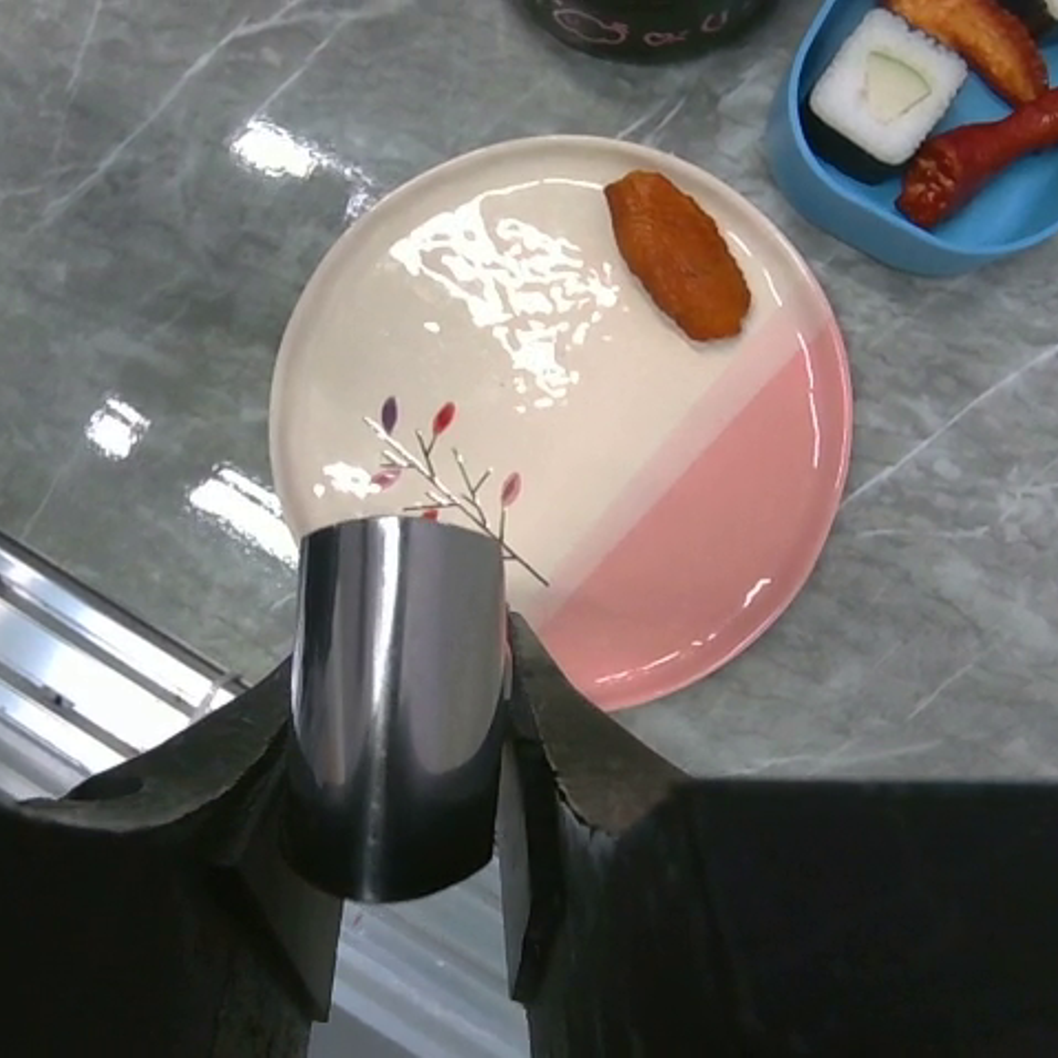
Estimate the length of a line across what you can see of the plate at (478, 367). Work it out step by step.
Physical size ≈ 20.6 cm
Opposite edges: (328, 257), (825, 536)
Apparent size = √((825 − 328)² + (536 − 257)²) = 570 px
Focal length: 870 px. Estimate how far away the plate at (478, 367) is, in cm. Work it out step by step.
Distance from the camera = focal length × physical size ÷ apparent size = 870 × 20.6 ÷ 570 = 31.4 cm
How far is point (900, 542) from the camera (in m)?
0.317
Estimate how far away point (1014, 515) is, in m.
0.313
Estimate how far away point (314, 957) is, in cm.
9.8
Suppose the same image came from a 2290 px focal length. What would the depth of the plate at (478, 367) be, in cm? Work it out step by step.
Distance from the camera = focal length × physical size ÷ apparent size = 2290 × 20.6 ÷ 570 = 82.8 cm
